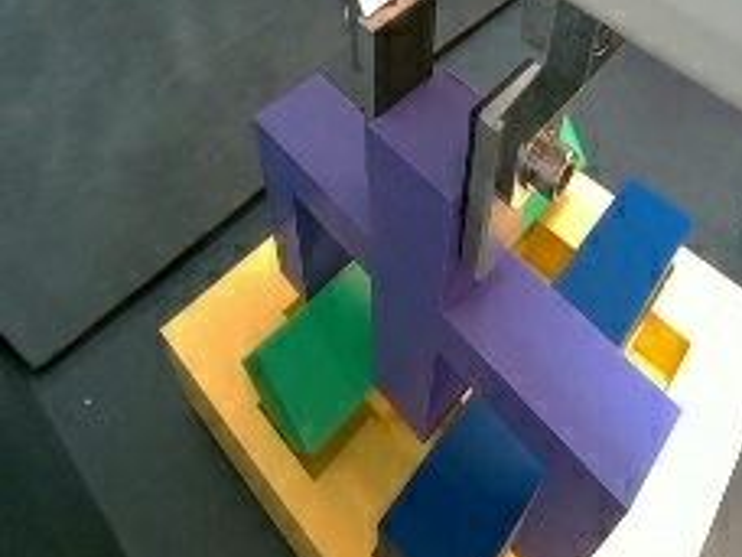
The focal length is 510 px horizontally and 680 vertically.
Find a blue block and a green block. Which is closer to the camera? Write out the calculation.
Blue block: at (473, 499), depth ≈ 18.3 cm
Green block: at (317, 369), depth ≈ 20.8 cm
Compare the depths: 18.3 < 20.8
Closer to the camera: blue block
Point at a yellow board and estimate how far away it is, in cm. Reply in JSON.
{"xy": [229, 369], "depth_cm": 23.8}
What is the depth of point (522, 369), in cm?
14.3
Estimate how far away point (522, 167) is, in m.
0.114
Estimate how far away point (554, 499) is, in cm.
15.0
